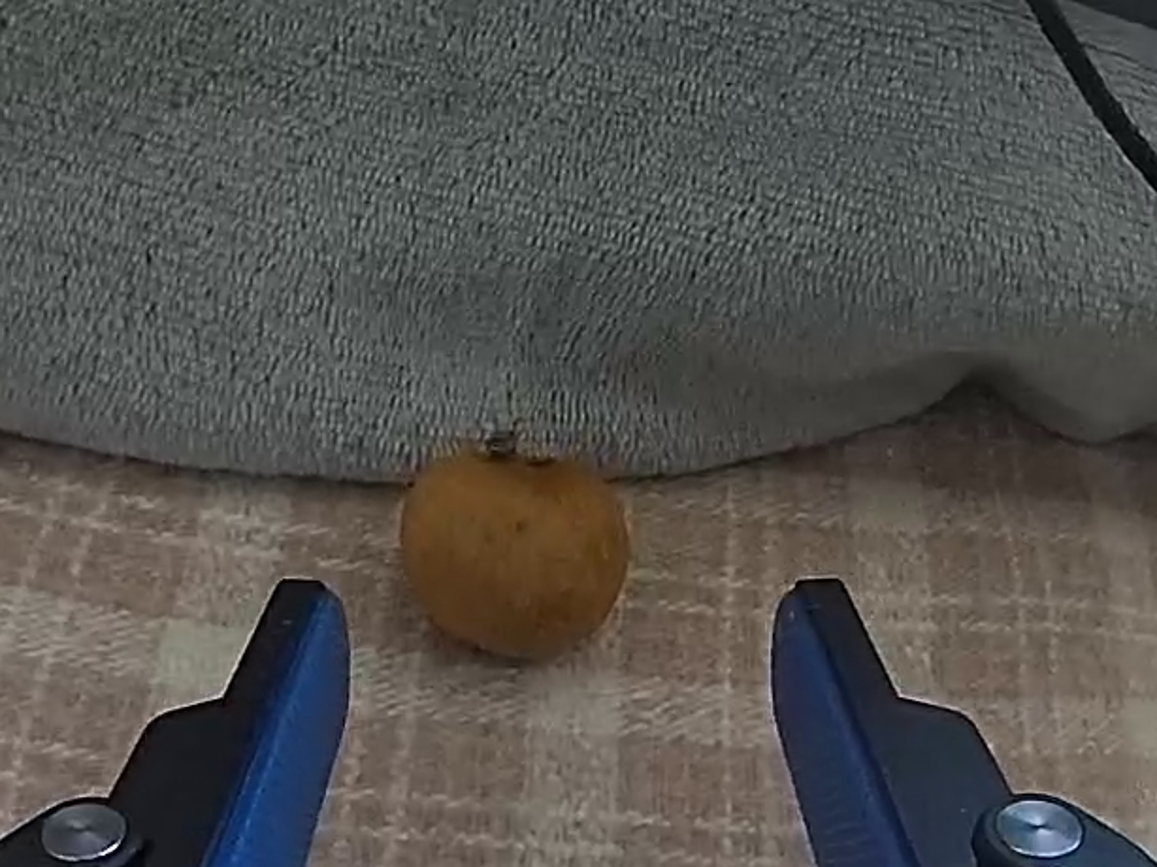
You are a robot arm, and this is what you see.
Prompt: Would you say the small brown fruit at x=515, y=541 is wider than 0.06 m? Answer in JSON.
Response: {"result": false}

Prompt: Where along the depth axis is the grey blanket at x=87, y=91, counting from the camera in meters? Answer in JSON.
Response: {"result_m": 0.137}

